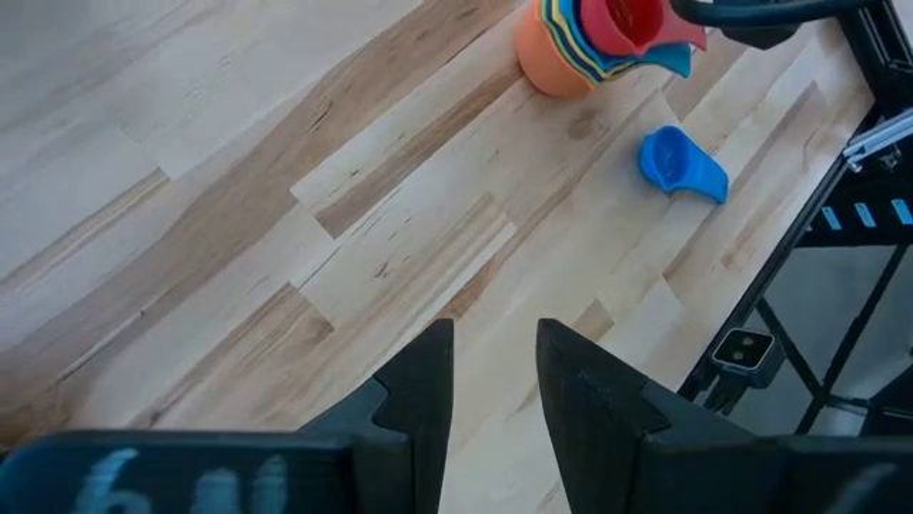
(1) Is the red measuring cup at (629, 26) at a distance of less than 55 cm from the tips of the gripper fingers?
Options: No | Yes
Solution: Yes
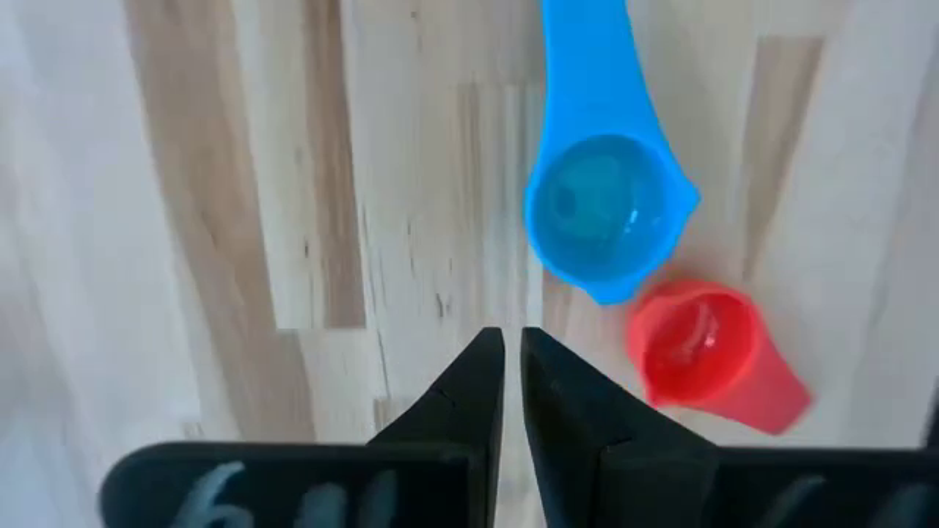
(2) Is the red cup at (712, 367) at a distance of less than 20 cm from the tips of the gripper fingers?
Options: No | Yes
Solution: Yes
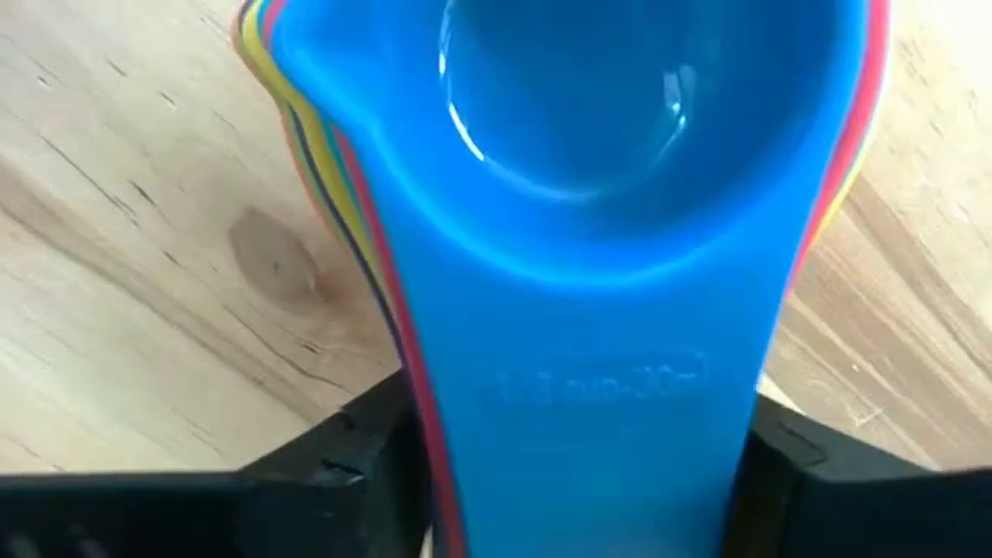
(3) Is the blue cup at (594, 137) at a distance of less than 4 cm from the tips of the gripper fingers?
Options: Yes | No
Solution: No
